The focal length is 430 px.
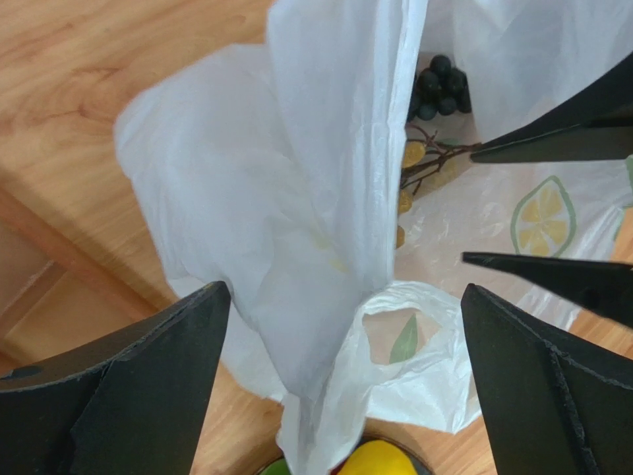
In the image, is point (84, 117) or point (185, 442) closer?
point (185, 442)

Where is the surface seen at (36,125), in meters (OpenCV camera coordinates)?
(-0.206, -0.083, 0.331)

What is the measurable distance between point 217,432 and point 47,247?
0.19 meters

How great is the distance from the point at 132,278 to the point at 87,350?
268 millimetres

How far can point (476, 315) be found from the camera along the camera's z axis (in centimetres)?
13.0

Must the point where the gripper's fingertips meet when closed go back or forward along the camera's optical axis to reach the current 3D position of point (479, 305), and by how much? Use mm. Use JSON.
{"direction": "back", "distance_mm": 21}

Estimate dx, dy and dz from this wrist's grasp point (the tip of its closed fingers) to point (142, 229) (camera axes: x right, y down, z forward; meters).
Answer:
(-0.145, -0.027, 0.195)

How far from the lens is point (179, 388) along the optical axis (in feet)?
0.35

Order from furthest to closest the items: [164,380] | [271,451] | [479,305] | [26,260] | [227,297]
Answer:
[271,451] → [26,260] → [227,297] → [479,305] → [164,380]

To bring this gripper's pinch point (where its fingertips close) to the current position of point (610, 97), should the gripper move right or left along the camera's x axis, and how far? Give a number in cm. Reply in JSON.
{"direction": "right", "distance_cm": 9.8}

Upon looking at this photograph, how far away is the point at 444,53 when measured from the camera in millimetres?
360

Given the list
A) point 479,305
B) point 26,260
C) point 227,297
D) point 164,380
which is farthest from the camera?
point 26,260

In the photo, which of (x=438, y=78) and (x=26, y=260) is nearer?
(x=26, y=260)

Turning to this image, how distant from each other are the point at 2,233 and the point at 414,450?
1.240ft

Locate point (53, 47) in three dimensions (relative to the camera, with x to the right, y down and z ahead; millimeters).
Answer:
(-196, -142, 334)

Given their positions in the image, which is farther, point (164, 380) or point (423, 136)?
point (423, 136)

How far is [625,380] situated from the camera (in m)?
0.07

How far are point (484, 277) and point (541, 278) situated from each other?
0.540 ft

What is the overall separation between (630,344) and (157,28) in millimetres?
557

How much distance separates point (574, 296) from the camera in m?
0.16

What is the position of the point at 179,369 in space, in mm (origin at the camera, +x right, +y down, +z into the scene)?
(-34, 33, 108)

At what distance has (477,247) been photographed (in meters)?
0.34

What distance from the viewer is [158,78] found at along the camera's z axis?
348mm

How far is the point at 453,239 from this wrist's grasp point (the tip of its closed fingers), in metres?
0.22

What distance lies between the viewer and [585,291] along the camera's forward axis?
0.514 feet

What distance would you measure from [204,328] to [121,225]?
0.813 feet

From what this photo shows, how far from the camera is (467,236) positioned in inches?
13.51
